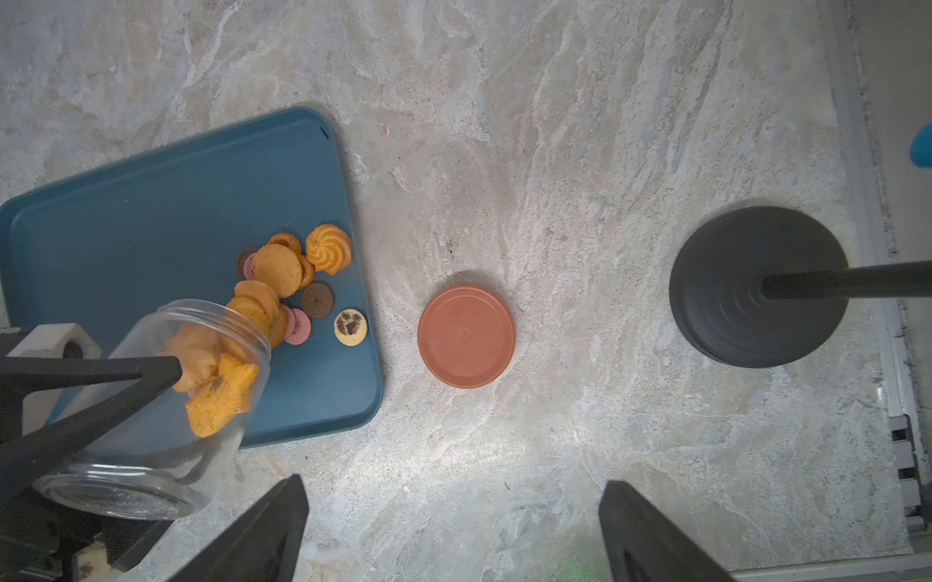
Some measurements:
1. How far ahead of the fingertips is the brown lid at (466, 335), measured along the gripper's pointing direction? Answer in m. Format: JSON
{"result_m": 0.173}
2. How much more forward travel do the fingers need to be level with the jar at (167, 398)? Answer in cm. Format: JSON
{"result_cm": 8.6}
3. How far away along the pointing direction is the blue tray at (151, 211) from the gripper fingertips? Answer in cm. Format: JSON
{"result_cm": 26.0}
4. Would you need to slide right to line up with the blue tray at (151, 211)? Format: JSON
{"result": false}
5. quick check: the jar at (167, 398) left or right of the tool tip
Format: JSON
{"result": "left"}
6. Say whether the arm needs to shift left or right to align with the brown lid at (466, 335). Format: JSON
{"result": "right"}
